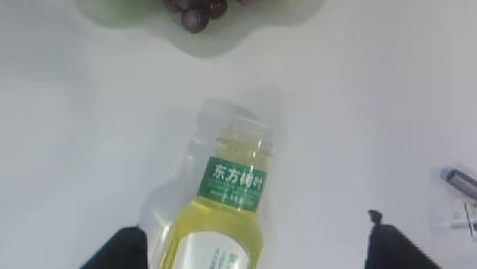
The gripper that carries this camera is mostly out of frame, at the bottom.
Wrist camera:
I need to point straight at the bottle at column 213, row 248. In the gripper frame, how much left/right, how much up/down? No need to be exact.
left 1 in, down 5 in
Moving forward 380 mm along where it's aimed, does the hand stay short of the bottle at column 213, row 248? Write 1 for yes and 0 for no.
0
